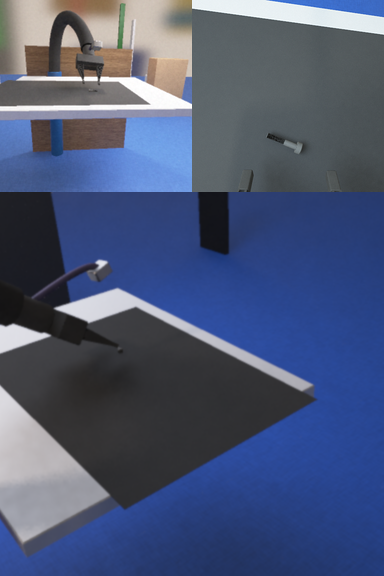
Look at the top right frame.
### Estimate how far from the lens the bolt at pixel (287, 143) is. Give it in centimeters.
Maybe 15.3cm.

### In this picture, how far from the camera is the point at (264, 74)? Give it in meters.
0.186m, roughly.

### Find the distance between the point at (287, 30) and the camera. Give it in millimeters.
Roughly 211mm from the viewpoint.

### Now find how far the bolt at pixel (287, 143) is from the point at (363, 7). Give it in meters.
Straight line: 1.279m.

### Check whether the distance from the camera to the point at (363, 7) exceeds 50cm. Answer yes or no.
yes

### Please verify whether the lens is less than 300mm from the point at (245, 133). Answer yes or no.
yes

